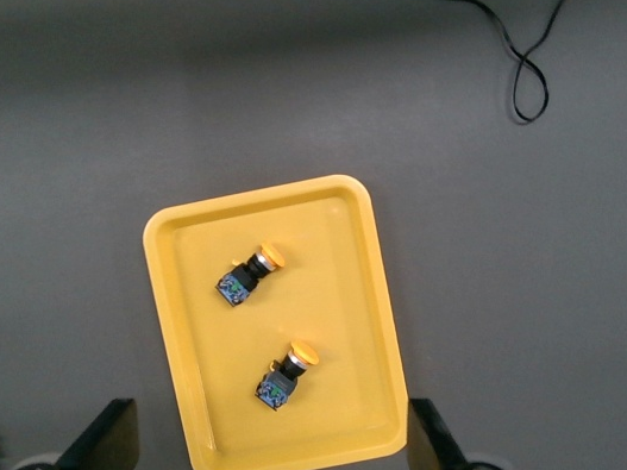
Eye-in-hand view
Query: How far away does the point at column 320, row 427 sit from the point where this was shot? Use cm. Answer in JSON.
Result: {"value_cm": 55.9}
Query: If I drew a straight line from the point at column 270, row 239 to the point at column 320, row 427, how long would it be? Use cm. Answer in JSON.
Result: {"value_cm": 24.0}
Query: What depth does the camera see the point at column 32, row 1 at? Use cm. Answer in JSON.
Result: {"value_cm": 54.9}
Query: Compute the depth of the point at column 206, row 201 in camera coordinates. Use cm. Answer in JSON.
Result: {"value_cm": 53.1}
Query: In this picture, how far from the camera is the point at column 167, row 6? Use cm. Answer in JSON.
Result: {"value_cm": 55.4}
